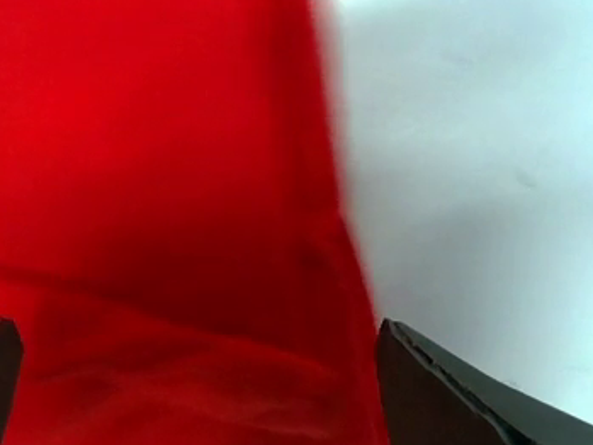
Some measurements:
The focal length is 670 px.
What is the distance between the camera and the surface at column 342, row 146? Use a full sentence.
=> The surface at column 342, row 146 is at a depth of 16.5cm.
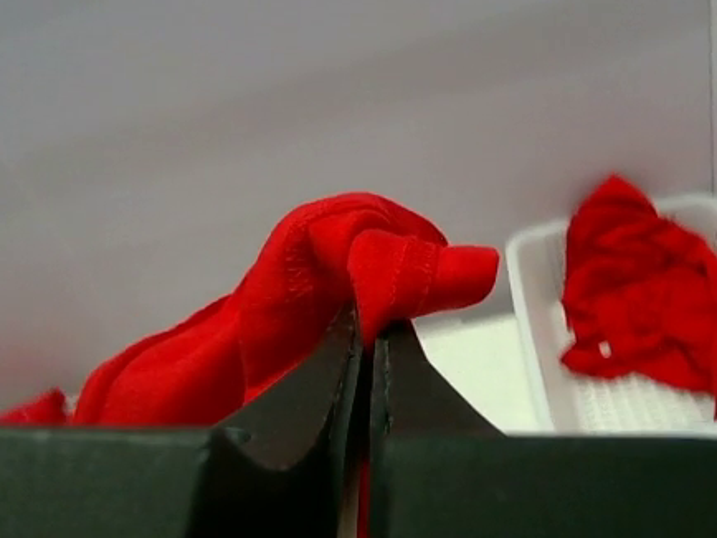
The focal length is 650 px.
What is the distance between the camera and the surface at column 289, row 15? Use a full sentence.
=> The surface at column 289, row 15 is at a depth of 67.8cm.
